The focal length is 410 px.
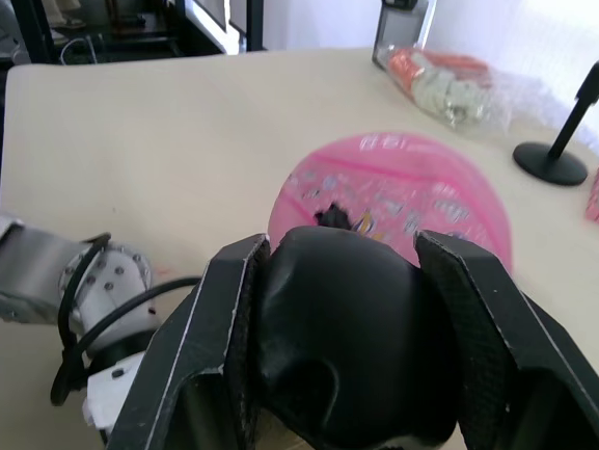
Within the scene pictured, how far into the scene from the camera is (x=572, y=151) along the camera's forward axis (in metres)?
0.639

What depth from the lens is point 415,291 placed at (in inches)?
3.02

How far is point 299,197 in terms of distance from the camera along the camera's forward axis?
0.285 metres

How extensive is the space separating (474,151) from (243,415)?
0.632 metres

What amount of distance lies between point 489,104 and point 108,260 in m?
0.584

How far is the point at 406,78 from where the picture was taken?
69.7 centimetres

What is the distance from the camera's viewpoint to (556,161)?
1.932 feet

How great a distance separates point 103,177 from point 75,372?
0.988 feet

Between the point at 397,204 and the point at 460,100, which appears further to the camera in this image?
the point at 460,100

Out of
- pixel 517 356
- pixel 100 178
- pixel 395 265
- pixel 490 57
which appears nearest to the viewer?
pixel 517 356

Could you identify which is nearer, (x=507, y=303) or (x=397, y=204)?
(x=507, y=303)

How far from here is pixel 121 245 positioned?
28.4 centimetres

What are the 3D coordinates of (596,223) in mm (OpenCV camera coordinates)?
(385, -1, 510)

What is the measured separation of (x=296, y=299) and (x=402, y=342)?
1.9 centimetres

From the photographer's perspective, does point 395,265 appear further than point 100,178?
No

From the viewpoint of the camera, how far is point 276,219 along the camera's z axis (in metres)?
0.302

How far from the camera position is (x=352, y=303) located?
0.231 ft

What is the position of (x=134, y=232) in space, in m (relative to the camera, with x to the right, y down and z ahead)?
(-0.172, 0.007, 0.422)

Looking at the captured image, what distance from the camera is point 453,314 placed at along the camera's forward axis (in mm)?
73

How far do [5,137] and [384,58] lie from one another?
642 millimetres

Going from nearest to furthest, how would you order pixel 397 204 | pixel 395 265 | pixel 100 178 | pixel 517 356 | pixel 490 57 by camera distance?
pixel 517 356, pixel 395 265, pixel 397 204, pixel 100 178, pixel 490 57

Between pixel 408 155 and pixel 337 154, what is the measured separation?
5.5 centimetres

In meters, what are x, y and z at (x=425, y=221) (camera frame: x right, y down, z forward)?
(0.076, -0.002, 0.243)
